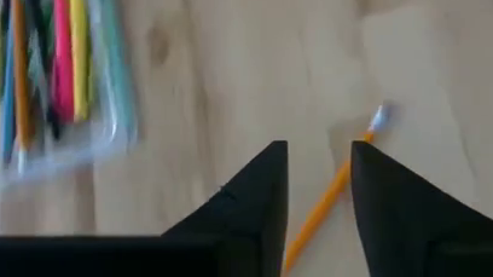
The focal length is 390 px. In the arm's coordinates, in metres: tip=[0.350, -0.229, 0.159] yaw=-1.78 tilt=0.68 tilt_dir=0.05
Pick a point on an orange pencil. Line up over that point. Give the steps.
Orange pencil: pixel (18, 22)
Going straight down, the gripper lands at: (355, 193)
Offset right in the image: about -0.275 m
Offset up in the image: about 0.144 m
Image right, in the arm's axes = (cos(yaw), sin(yaw)) = (cos(-1.78), sin(-1.78)) = (-0.208, -0.978)
Image up, in the arm's axes = (-sin(yaw), cos(yaw)) = (0.978, -0.208)
Move = offset right * image right + offset up * image up = -0.275 * (-0.208, -0.978) + 0.144 * (0.978, -0.208) = (0.198, 0.239) m
New position = tip + move = (0.350, -0.229) + (0.198, 0.239) = (0.548, 0.010) m
Length of the move = sqrt(0.198^2 + 0.239^2) = 0.310 m
Lined up already (within 0.02 m)? 0.310 >= 0.02, so no
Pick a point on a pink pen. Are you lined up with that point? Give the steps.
Pink pen: pixel (62, 62)
Going straight down, the gripper lands at: (355, 193)
Offset right in the image: about -0.222 m
Offset up in the image: about 0.101 m
Image right, in the arm's axes = (cos(yaw), sin(yaw)) = (cos(-1.78), sin(-1.78)) = (-0.208, -0.978)
Image up, in the arm's axes = (-sin(yaw), cos(yaw)) = (0.978, -0.208)
Move = offset right * image right + offset up * image up = -0.222 * (-0.208, -0.978) + 0.101 * (0.978, -0.208) = (0.145, 0.196) m
New position = tip + move = (0.350, -0.229) + (0.145, 0.196) = (0.495, -0.033) m
Length of the move = sqrt(0.145^2 + 0.196^2) = 0.244 m
Lined up (within 0.02 m)? 0.244 >= 0.02, so no
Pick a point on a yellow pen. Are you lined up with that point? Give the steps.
Yellow pen: pixel (77, 18)
Going straight down, the gripper lands at: (355, 193)
Offset right in the image: about -0.210 m
Offset up in the image: about 0.136 m
Image right, in the arm's axes = (cos(yaw), sin(yaw)) = (cos(-1.78), sin(-1.78)) = (-0.208, -0.978)
Image up, in the arm's axes = (-sin(yaw), cos(yaw)) = (0.978, -0.208)
Move = offset right * image right + offset up * image up = -0.210 * (-0.208, -0.978) + 0.136 * (0.978, -0.208) = (0.177, 0.177) m
New position = tip + move = (0.350, -0.229) + (0.177, 0.177) = (0.527, -0.052) m
Length of the move = sqrt(0.177^2 + 0.177^2) = 0.250 m
Lined up (within 0.02 m)? 0.250 >= 0.02, so no
